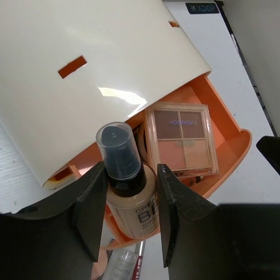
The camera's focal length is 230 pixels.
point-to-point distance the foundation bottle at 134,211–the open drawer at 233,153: 14.7 cm.
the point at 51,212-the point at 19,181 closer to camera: The point at 51,212.
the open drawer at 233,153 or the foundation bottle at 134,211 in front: The foundation bottle.
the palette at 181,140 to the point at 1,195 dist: 28.9 cm.
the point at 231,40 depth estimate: 62.9 cm.
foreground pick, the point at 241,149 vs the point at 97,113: The point at 97,113.
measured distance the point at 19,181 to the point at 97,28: 27.6 cm.
